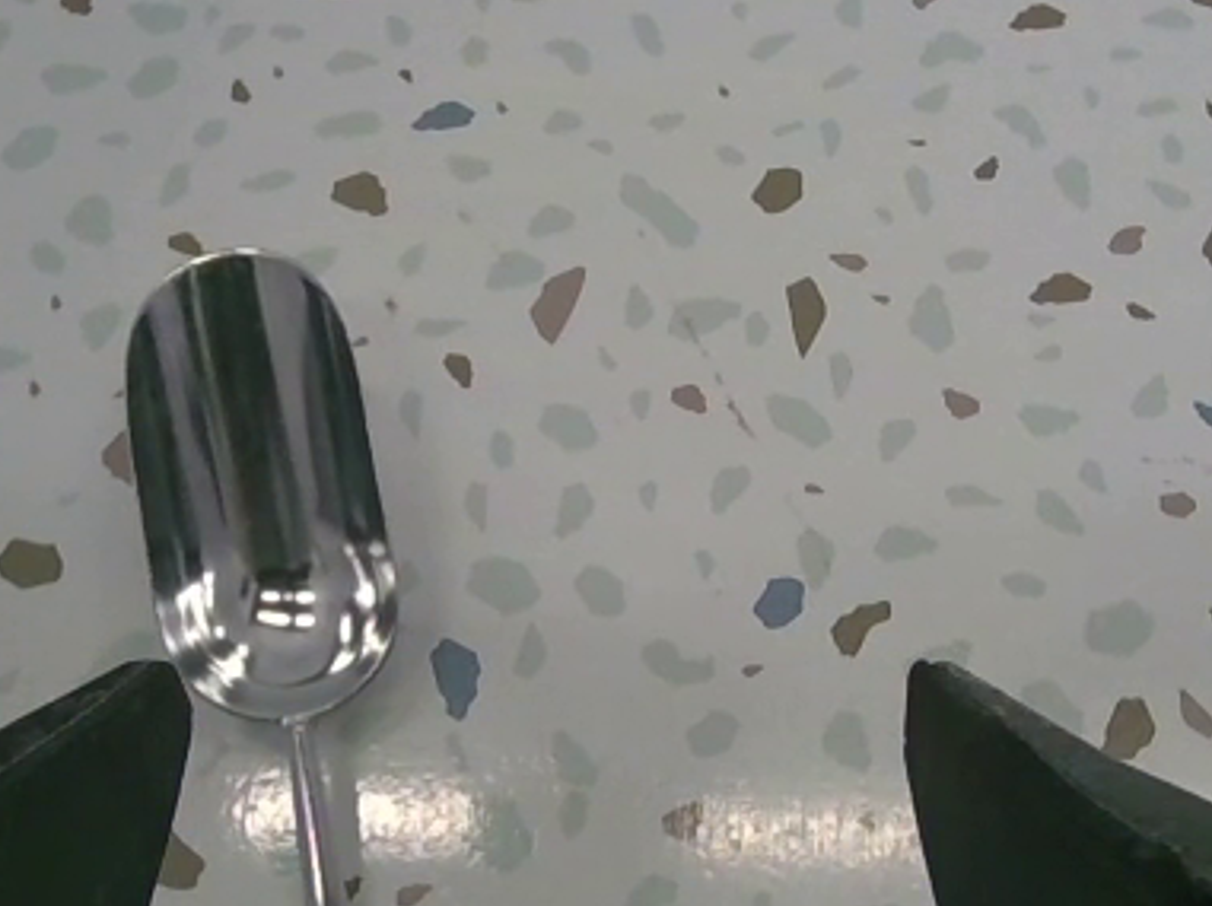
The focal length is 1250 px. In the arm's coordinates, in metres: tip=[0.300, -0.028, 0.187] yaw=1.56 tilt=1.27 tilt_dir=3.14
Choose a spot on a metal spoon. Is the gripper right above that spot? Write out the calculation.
Metal spoon: at (275, 583)
Spot straight below the gripper: (582, 878)
Offset right in the image ≈ -0.072 m
Offset up in the image ≈ 0.062 m
Image right, in the arm's axes = (cos(yaw), sin(yaw)) = (cos(1.56), sin(1.56)) = (0.011, 1.000)
Image up, in the arm's axes = (-sin(yaw), cos(yaw)) = (-1.000, 0.011)
Move = offset right * image right + offset up * image up = -0.072 * (0.011, 1.000) + 0.062 * (-1.000, 0.011) = (-0.063, -0.071) m
Target = tip + move = (0.300, -0.028) + (-0.063, -0.071) = (0.237, -0.099) m
Length of the move = sqrt((-0.063)^2 + (-0.071)^2) = 0.095 m
Lined up (within 0.02 m)? 0.095 >= 0.02, so no
